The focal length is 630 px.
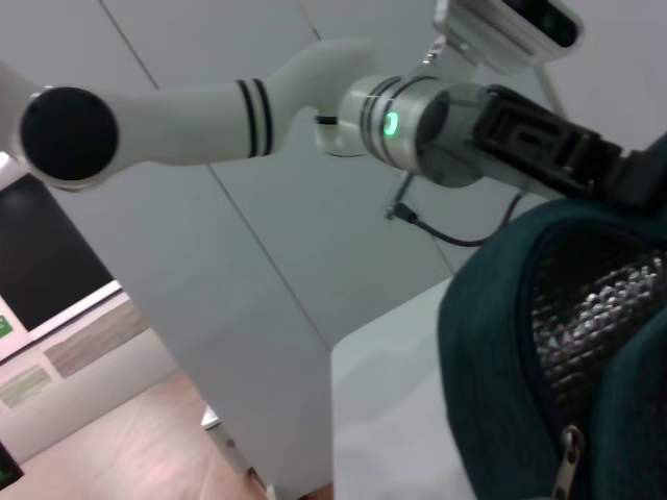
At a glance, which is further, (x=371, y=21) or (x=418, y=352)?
(x=371, y=21)

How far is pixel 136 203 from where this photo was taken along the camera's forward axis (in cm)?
144.9

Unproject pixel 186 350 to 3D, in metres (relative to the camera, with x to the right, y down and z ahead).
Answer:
(-0.390, 0.248, 1.596)

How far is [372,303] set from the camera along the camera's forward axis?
61.72 inches

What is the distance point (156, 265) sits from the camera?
1502 millimetres

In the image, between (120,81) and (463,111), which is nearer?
(463,111)

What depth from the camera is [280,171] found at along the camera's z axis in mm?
1438

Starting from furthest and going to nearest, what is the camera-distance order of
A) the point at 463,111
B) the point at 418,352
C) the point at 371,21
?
the point at 371,21 → the point at 418,352 → the point at 463,111

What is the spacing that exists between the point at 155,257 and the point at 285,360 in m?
0.417

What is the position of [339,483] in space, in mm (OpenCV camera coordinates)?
(-1, 163, 447)

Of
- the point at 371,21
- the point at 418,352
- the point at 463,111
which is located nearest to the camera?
the point at 463,111

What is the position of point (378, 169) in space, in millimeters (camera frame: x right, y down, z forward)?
(87, -190, 1439)

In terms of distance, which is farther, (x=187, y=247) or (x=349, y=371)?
(x=187, y=247)

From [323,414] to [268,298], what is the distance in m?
0.375

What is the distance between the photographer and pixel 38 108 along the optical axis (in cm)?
39.5

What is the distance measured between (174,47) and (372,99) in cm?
106.8

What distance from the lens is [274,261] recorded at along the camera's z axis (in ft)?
4.980

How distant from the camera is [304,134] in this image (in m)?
1.410

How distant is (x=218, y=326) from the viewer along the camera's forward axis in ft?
5.160

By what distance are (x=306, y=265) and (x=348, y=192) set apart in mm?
208

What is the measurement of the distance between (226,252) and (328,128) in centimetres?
106.7

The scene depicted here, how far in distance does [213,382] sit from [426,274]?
61.9 centimetres

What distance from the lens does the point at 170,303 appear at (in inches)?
60.71
